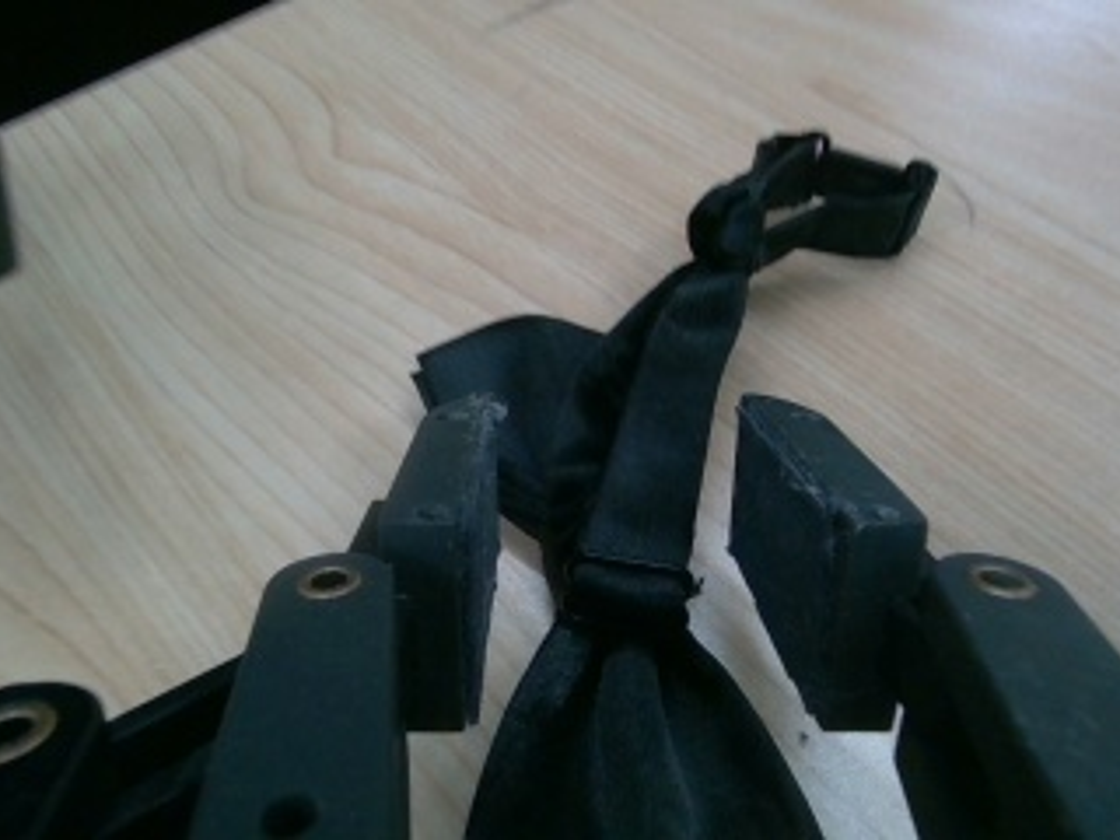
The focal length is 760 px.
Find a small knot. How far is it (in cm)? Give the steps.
Pixel: (726, 218)
Edges: (728, 183), (728, 267)
Span in the image = 267 − 183 = 84 px
Real span ≈ 1.3 cm
Depth = focal length × real span ÷ span in the image = 760 × 1.3 ÷ 84 = 11.8 cm
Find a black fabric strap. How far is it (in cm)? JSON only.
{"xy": [635, 754], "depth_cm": 7.9}
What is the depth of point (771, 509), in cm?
8.7
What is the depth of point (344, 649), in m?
0.061
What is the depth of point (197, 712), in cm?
6.5
